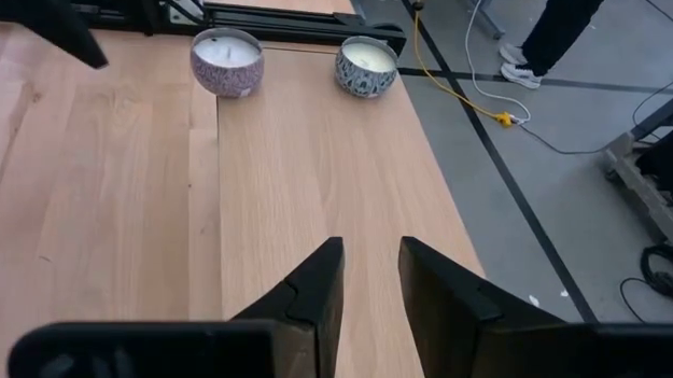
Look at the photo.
Can you tell me whether the spot at [130, 290] or the spot at [652, 265] is closer to the camera?
1: the spot at [652, 265]
2: the spot at [130, 290]
2
Can you tell me whether the spot at [477, 88] or the spot at [197, 97] is closer to the camera?
1: the spot at [477, 88]
2: the spot at [197, 97]
2
Can you tell me whether the spot at [158, 103] or the spot at [661, 298] is closer to the camera?
1: the spot at [158, 103]
2: the spot at [661, 298]
1
I'd like to know the distance between the spot at [477, 88] and the spot at [197, 97].
1: 1072 mm
2: 2196 mm
2
Compute the norm of the vector from the spot at [434, 259] to the spot at [652, 265].
1: 2188 mm
2: 3200 mm
1
Depth reading at the spot at [434, 259]?
1: 21 mm
2: 179 mm
3: 43 mm
4: 88 mm
4
How much is the distance from the spot at [158, 103] to the spot at [130, 290]?
1: 550 mm
2: 266 mm
2
